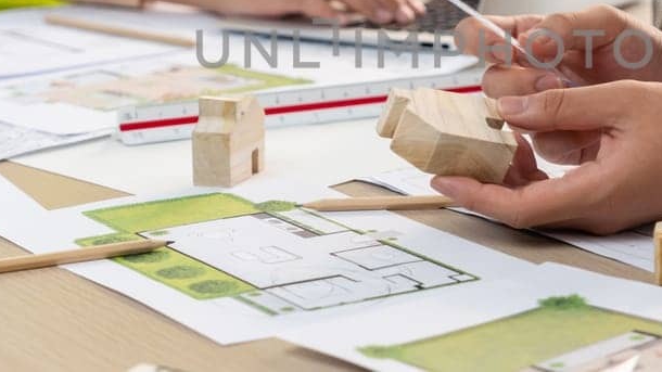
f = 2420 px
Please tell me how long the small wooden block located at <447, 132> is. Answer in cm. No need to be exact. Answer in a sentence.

The estimate for the length of the small wooden block located at <447, 132> is 6 centimetres.

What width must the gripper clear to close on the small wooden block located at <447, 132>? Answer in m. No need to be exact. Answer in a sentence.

To grasp the small wooden block located at <447, 132>, the gripper must open about 0.04 metres.

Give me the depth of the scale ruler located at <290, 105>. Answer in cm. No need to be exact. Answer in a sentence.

The estimated depth of the scale ruler located at <290, 105> from the camera is 129 centimetres.

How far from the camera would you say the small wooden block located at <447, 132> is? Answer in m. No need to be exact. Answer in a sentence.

Seen from the camera, the small wooden block located at <447, 132> lies at a depth of 1.06 metres.

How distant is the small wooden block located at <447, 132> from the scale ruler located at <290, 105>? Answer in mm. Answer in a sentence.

A straight line from the scale ruler located at <290, 105> to the small wooden block located at <447, 132> would be 243 millimetres long.

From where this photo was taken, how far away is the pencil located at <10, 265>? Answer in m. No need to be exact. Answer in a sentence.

The depth of the pencil located at <10, 265> is 1.03 metres.

